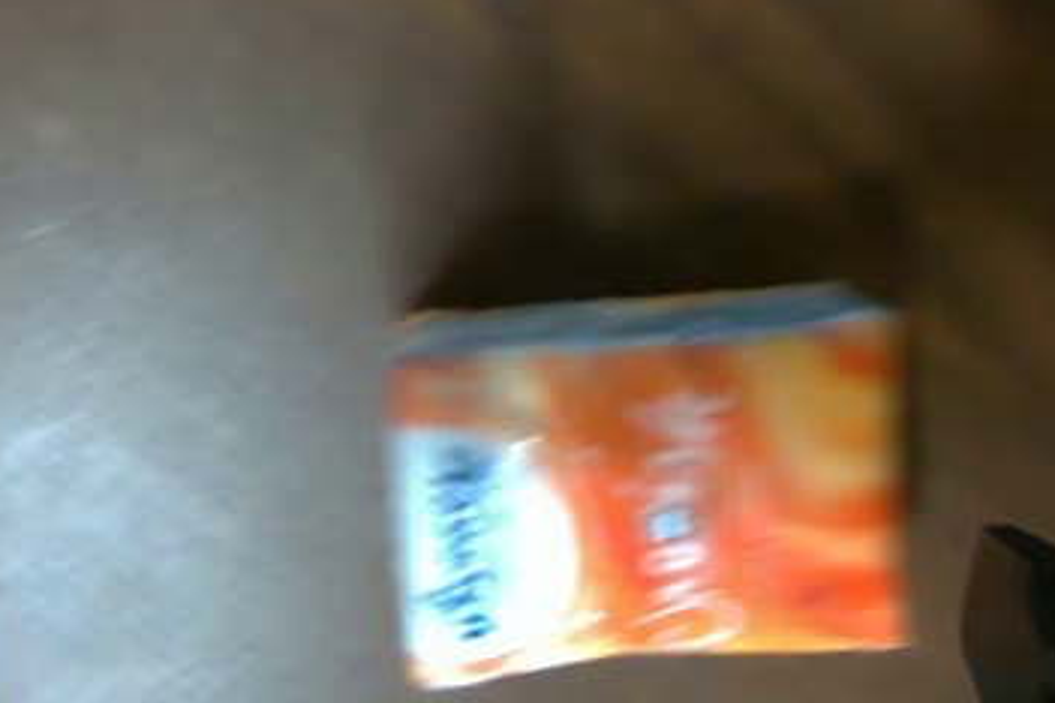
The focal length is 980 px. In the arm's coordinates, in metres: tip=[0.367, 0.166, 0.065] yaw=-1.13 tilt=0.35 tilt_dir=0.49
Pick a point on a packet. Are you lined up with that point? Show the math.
Packet: at (644, 479)
Going straight down, the gripper lands at: (451, 503)
Offset right in the picture ≈ 0.026 m
Offset up in the picture ≈ 0.004 m
Picture right, in the arm's axes = (cos(yaw), sin(yaw)) = (cos(-1.13), sin(-1.13)) = (0.427, -0.904)
Picture up, in the arm's axes = (-sin(yaw), cos(yaw)) = (0.904, 0.427)
Move = offset right × picture right + offset up × picture up = 0.026 × (0.427, -0.904) + 0.004 × (0.904, 0.427) = (0.015, -0.022) m
New position = tip + move = (0.367, 0.166) + (0.015, -0.022) = (0.382, 0.144) m
Distance to move = √(0.015² + (-0.022)²) = 0.027 m
Lined up (within 0.02 m)? 0.027 ≥ 0.02, so no
